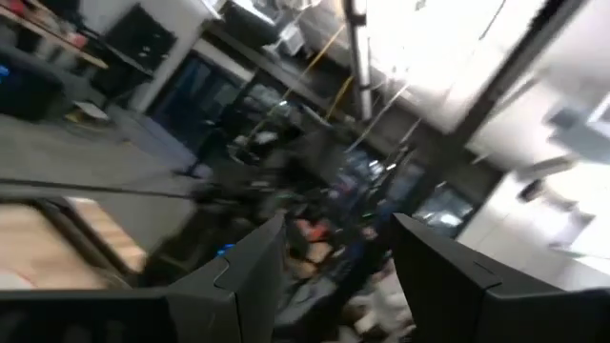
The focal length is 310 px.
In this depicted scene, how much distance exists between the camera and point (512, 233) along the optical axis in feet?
13.249

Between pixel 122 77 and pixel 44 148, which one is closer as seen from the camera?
pixel 44 148

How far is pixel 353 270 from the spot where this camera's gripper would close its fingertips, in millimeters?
522

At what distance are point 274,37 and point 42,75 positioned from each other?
2.837 meters

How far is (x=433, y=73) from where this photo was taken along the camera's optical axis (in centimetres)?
370.2

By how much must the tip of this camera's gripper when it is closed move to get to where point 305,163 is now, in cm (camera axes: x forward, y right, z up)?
(29.4, -1.4, 3.3)

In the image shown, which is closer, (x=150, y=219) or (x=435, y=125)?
(x=150, y=219)

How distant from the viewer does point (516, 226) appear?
13.266ft

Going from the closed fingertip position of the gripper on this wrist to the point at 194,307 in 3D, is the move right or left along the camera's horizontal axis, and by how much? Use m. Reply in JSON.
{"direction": "left", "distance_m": 0.025}

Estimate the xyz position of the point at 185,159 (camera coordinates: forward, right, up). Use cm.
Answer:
(500.1, -199.4, 23.9)

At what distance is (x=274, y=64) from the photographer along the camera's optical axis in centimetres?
501.2

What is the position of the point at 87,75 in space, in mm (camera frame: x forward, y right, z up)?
(3396, -2458, 1097)

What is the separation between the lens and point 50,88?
2894 mm

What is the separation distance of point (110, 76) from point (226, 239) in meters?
4.734

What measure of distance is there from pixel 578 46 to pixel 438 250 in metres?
3.042

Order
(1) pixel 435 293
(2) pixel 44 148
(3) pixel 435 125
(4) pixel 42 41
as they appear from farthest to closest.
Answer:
1. (3) pixel 435 125
2. (4) pixel 42 41
3. (2) pixel 44 148
4. (1) pixel 435 293

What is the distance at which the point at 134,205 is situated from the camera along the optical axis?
2888mm

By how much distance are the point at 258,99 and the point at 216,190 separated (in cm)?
482.5

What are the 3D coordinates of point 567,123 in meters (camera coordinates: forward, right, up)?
(2.356, 2.002, 0.393)

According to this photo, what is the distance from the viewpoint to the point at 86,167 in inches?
113.72

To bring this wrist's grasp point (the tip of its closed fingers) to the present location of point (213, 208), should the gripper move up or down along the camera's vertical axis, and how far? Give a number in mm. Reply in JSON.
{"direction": "down", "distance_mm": 27}

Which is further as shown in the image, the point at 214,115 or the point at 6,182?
the point at 214,115

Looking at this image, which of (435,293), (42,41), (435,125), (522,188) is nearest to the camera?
(435,293)

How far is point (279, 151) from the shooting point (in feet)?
1.434

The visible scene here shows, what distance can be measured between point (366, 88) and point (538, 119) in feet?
6.003

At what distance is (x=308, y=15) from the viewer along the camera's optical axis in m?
4.114

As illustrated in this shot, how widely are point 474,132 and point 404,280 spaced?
0.587 metres
